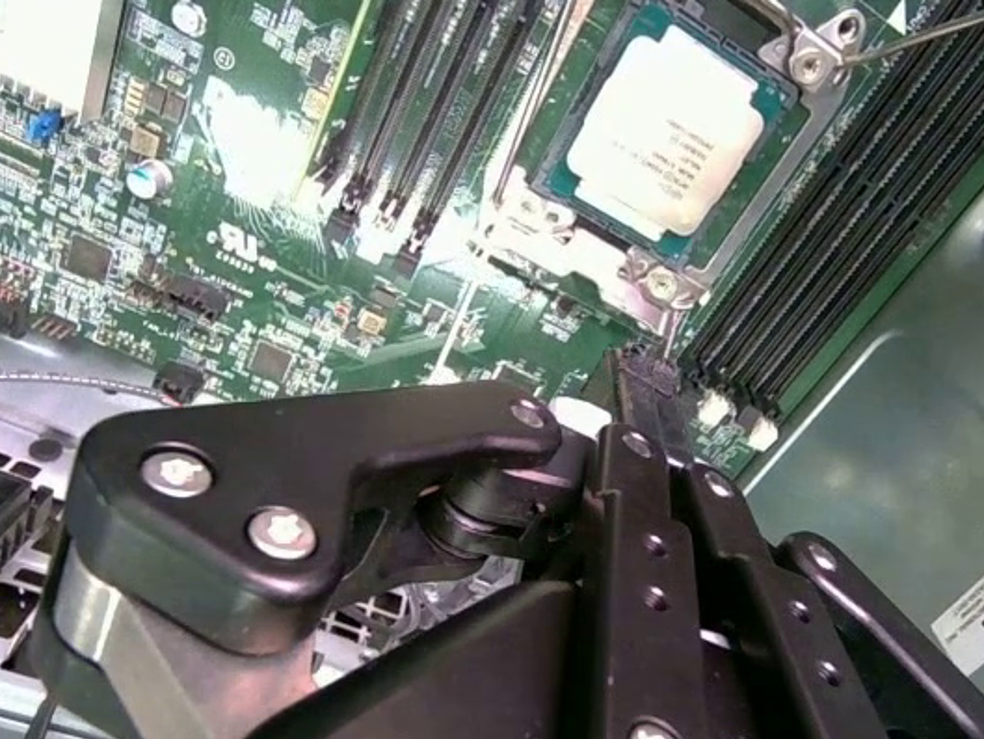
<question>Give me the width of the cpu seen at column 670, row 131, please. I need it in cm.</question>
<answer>About 4.3cm.</answer>
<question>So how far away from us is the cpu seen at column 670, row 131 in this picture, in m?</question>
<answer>The cpu seen at column 670, row 131 sits about 0.196m away.</answer>
